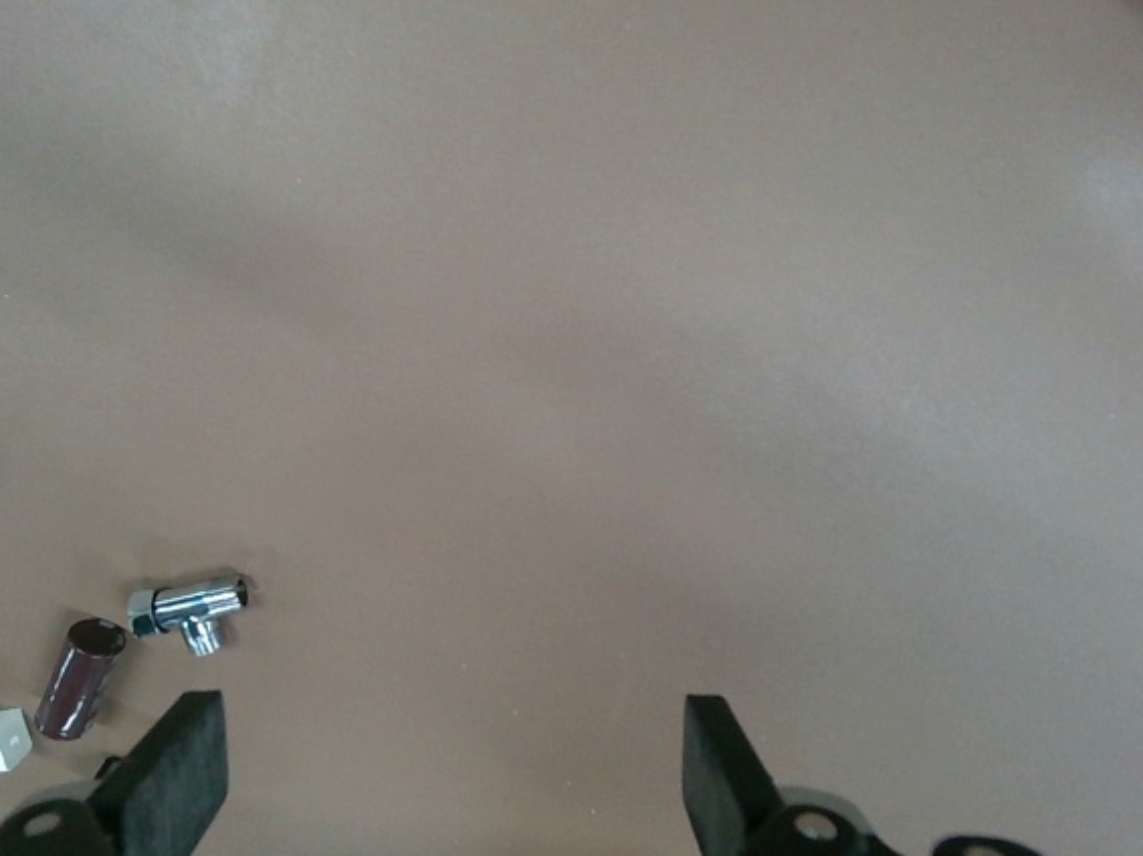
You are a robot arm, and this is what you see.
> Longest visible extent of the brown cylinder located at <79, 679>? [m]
About 0.068 meters.
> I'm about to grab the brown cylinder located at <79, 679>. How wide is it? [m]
About 0.026 meters.
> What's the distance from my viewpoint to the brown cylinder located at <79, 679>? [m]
About 0.412 meters.
